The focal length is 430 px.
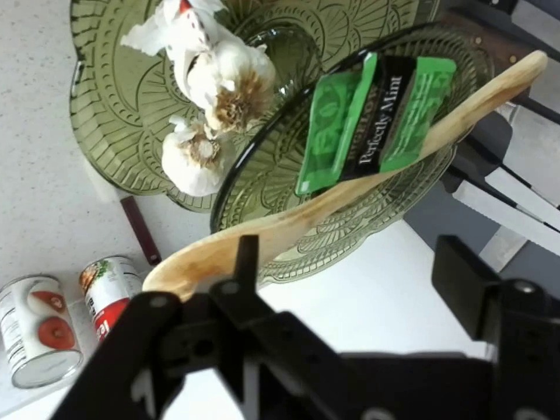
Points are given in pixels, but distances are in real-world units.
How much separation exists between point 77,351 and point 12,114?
270mm

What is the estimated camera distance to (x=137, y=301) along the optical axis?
112 millimetres

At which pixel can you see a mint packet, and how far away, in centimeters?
(386, 117), 21.8 centimeters

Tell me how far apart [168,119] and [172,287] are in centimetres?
13.4

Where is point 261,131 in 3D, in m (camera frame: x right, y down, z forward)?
(-0.009, -0.037, 0.203)

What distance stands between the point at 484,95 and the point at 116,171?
25.7 cm

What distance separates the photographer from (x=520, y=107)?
1.519ft

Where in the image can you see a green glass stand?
(272, 186)

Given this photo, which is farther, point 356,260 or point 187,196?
point 356,260

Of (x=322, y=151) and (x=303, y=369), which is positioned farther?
(x=322, y=151)

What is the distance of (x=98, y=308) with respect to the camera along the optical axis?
517mm

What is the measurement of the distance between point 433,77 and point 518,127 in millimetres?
309

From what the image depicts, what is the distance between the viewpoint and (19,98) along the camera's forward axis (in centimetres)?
35.7

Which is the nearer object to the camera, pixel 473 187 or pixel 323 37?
pixel 323 37

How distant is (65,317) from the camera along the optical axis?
19.53 inches

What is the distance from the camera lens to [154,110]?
0.996 ft

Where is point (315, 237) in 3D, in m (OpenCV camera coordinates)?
(0.026, 0.021, 0.321)

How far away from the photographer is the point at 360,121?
0.21 m

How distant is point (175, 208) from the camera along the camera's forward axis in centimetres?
55.0
